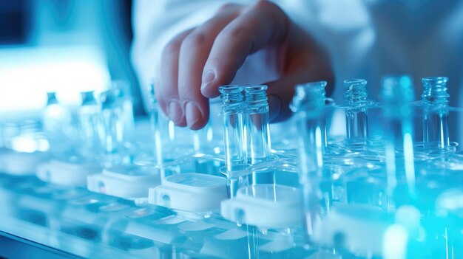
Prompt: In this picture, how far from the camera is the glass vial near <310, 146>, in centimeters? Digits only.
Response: 47.9

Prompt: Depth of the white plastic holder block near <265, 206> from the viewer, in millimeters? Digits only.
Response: 487

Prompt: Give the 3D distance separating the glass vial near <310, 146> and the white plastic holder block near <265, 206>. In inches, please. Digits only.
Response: 1.9

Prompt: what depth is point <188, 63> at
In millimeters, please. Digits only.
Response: 722

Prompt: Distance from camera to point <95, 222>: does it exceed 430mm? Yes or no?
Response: Yes

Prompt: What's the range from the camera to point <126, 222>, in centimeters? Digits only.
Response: 57.9

